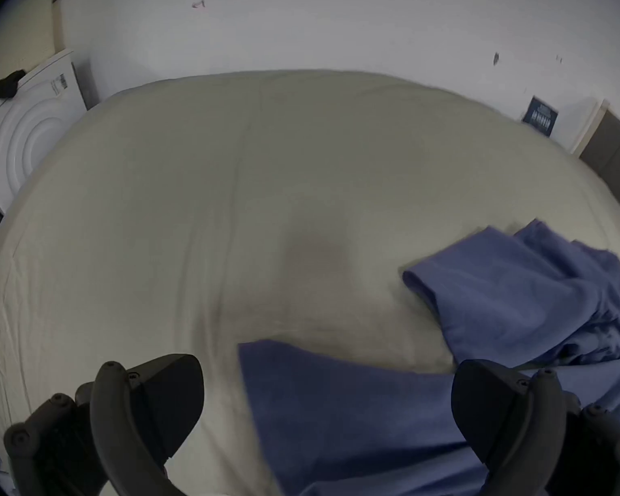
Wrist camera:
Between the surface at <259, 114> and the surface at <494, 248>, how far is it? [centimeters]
34.1 centimeters.
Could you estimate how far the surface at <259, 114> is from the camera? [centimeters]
30.1 centimeters.
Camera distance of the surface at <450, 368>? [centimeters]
11.3 centimeters.
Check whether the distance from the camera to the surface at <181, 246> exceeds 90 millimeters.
Yes.
